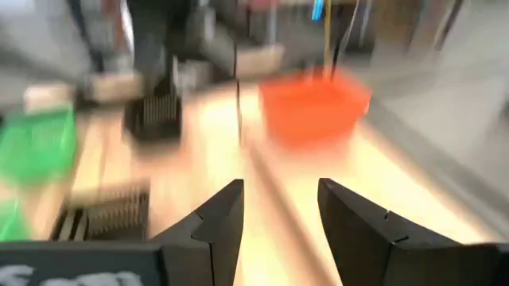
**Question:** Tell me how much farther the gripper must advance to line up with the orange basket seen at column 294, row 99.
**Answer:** 36.2 centimetres

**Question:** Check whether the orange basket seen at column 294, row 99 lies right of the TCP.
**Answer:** yep

